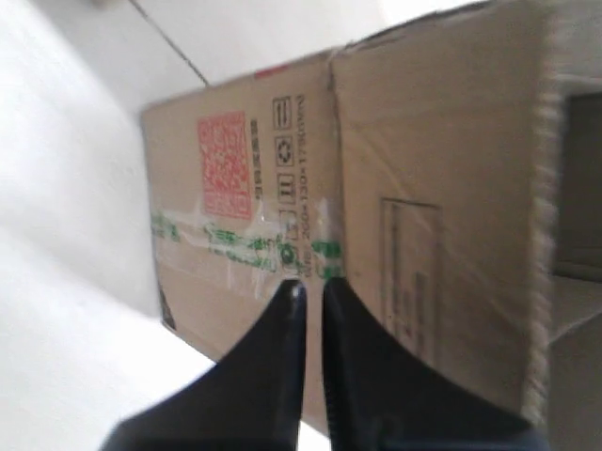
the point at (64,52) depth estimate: 246 millimetres
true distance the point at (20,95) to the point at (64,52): 32 millimetres
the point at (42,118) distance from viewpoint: 243 millimetres
